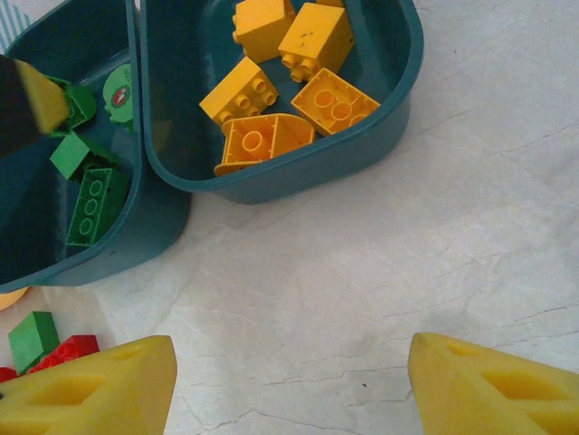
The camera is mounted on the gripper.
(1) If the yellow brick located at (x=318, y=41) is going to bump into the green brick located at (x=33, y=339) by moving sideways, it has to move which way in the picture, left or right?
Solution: Left
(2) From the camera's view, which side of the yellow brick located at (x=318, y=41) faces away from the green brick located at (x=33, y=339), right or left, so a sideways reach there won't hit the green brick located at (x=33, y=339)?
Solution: Right
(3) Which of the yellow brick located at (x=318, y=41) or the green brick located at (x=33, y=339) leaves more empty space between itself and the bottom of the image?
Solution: The yellow brick
